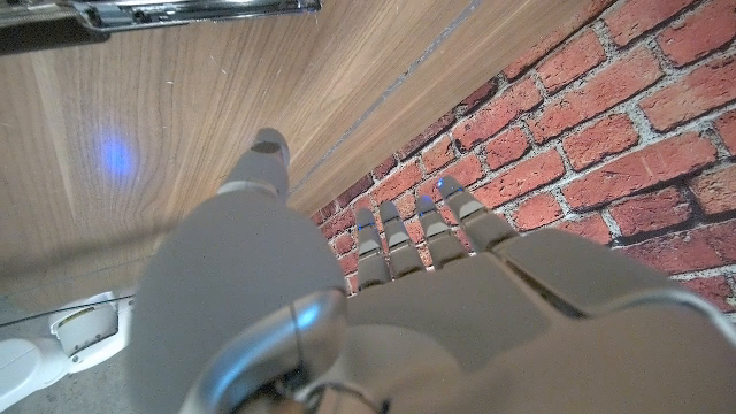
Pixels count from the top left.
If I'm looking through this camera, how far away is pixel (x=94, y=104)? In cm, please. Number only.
21.2
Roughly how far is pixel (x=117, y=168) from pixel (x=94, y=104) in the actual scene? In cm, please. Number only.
10.4
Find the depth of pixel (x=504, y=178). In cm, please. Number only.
55.4
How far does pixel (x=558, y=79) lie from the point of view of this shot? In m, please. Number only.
0.469
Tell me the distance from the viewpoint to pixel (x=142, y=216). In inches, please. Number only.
16.4
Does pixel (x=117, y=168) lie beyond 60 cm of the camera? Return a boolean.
False
